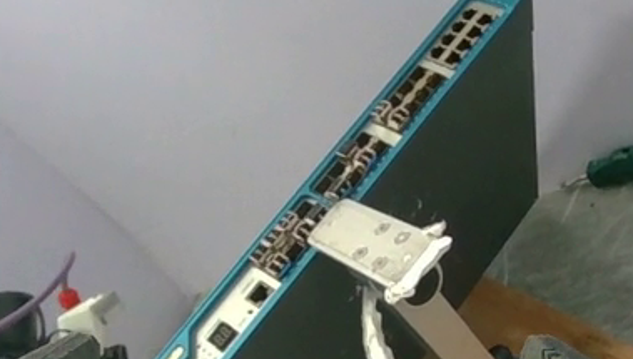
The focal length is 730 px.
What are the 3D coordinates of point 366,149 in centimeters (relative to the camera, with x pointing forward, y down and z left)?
(51.0, -2.0, -3.5)

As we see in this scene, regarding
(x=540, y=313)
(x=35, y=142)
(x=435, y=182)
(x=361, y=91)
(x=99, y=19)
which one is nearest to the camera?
(x=435, y=182)

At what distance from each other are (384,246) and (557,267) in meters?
0.344

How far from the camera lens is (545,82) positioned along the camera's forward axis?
71.7cm

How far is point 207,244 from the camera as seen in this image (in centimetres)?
108.6

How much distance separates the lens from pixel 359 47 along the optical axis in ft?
2.506

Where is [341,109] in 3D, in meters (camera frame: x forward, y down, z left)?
(0.826, -0.077, -0.029)

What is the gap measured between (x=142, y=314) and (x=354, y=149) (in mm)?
708

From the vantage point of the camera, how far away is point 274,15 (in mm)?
775

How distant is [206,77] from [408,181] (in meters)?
0.405

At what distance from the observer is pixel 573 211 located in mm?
746

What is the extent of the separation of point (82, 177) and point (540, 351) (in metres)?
1.015

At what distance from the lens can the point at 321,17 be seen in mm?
755

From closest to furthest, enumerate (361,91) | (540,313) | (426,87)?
1. (426,87)
2. (540,313)
3. (361,91)

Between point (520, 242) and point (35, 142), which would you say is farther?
point (35, 142)

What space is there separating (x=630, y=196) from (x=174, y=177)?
0.584m

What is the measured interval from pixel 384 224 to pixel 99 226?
76.5 centimetres

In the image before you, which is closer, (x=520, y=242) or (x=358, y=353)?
(x=358, y=353)

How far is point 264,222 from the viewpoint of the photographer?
39.52 inches

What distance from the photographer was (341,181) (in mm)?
498

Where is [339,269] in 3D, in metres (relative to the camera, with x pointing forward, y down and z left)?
(0.504, 0.064, -0.017)

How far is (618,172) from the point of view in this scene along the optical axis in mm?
722

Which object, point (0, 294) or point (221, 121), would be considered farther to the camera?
point (221, 121)
